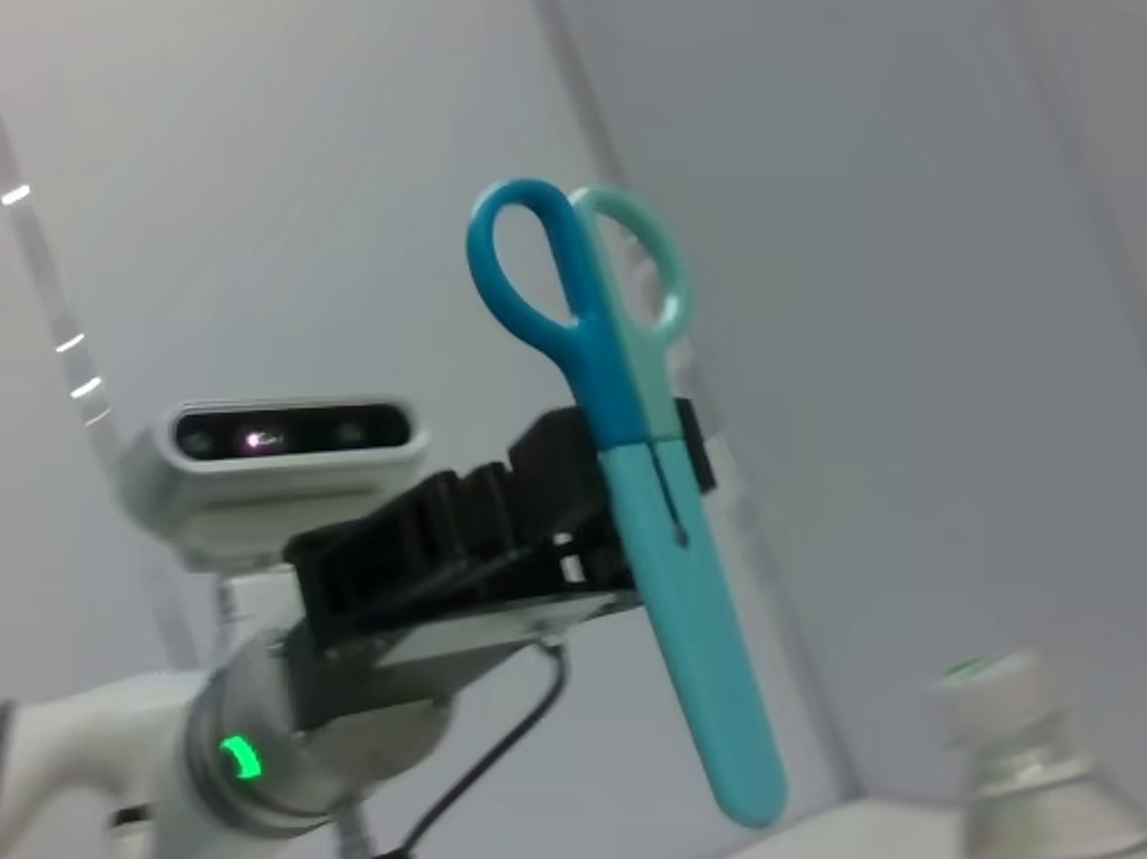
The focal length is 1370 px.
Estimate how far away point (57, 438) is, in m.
0.862
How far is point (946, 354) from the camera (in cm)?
75.7
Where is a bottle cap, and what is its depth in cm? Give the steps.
Position in the image: (996, 699)
Endpoints: (948, 715), (1046, 673)
Span in the image = √((1046 − 948)² + (715 − 673)²) = 107 px
True span ≈ 3.0 cm
Distance = focal length × true span / span in the image = 1370 × 3.0 / 107 = 38.4 cm
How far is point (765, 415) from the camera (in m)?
0.935
